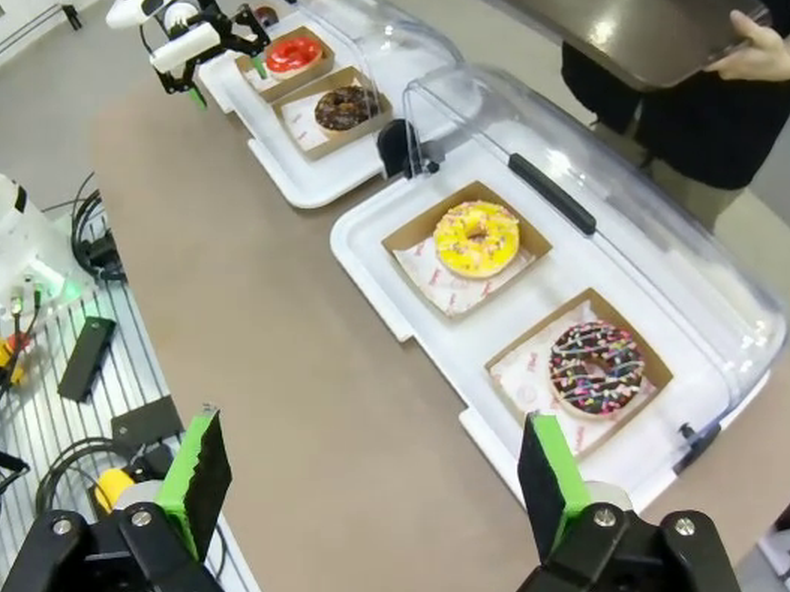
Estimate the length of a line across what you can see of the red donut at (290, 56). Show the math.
Real size ≈ 9.4 cm
Edges: (265, 62), (321, 49)
Apparent size = √((321 − 265)² + (62 − 49)²) = 57 px
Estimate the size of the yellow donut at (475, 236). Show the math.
Real size ≈ 9.5 cm
Edges: (433, 239), (519, 239)
Apparent size = 519 − 433 = 86 px
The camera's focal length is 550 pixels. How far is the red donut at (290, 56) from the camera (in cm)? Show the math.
Depth = focal length × real size ÷ apparent size = 550 × 9.4 ÷ 57 = 90.7 cm
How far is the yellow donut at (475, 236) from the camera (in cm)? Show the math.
Depth = focal length × real size ÷ apparent size = 550 × 9.5 ÷ 86 = 60.8 cm
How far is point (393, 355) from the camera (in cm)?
57.1
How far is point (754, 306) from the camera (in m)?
0.352
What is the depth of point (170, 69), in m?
0.544
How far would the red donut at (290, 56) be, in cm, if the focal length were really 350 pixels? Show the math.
Depth = focal length × real size ÷ apparent size = 350 × 9.4 ÷ 57 = 57.7 cm
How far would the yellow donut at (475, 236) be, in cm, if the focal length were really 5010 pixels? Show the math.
Depth = focal length × real size ÷ apparent size = 5010 × 9.5 ÷ 86 = 553.4 cm
